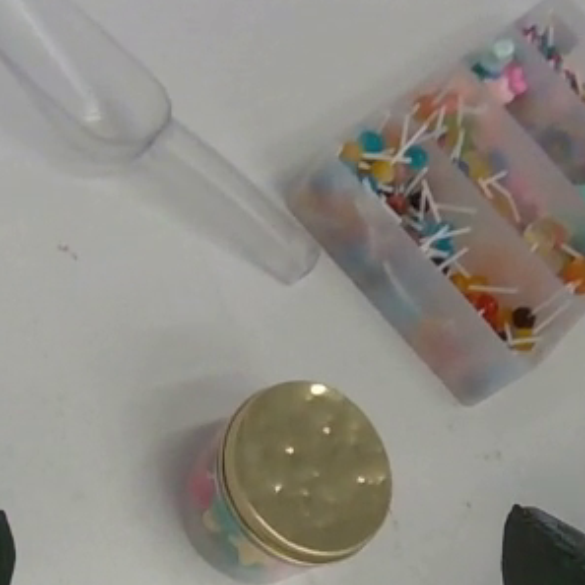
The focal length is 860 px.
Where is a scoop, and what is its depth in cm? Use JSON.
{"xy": [105, 103], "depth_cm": 46.2}
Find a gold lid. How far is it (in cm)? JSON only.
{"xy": [302, 457], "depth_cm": 38.4}
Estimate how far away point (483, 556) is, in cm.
48.4
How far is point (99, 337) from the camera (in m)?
0.444
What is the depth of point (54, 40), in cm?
44.6
